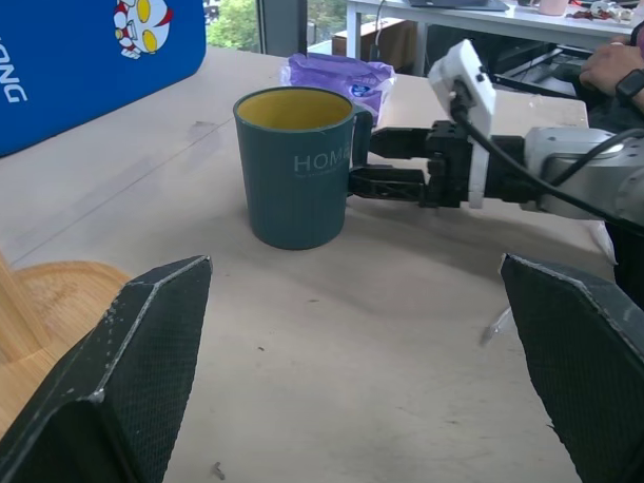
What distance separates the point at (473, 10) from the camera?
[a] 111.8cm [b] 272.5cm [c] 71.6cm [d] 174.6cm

a

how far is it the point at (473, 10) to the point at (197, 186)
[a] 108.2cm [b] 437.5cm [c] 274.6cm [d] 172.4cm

a

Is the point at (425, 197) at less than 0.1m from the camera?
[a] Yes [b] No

b

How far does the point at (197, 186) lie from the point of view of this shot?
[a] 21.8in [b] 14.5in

b

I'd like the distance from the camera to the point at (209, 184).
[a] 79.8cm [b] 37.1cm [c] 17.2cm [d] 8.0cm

b

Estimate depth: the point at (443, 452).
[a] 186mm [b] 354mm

a

